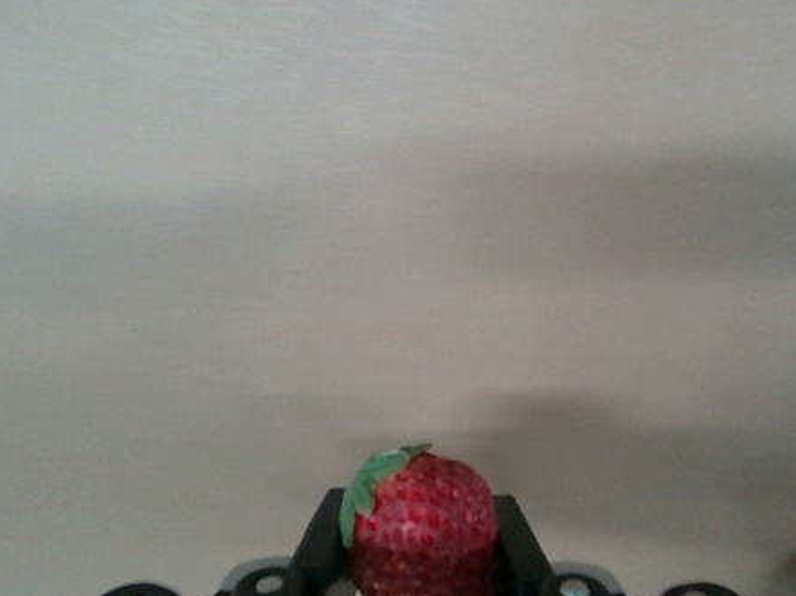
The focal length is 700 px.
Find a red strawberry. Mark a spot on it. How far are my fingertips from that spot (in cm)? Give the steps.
Where the fingertips would meet: pixel (428, 532), depth ≈ 16.4 cm
Red strawberry: pixel (420, 519), depth ≈ 13.1 cm
Forward = object depth - fingertip depth = 13.1 - 16.4 = -3.3 cm
Right of the fingertips ≈ 0.1 cm
Down from the fingertips ≈ -1.4 cm
Straight-line distance = √(forward² + right² + down²) = √((-3.3)² + 0.1² + (-1.4)²) = 3.6 cm
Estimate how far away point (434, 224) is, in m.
0.183
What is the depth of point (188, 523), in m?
0.216
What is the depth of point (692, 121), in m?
0.169
